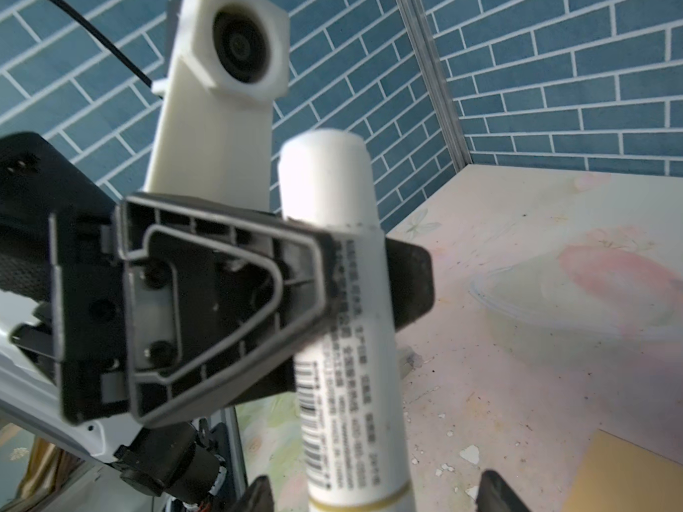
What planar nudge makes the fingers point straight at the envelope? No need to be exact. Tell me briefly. 220 mm right and 157 mm down.
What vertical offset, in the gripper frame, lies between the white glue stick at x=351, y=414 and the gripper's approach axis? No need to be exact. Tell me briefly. Move 32 mm up.
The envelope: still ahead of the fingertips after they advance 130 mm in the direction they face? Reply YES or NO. NO
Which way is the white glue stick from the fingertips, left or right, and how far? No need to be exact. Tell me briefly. Something like 3 mm left.
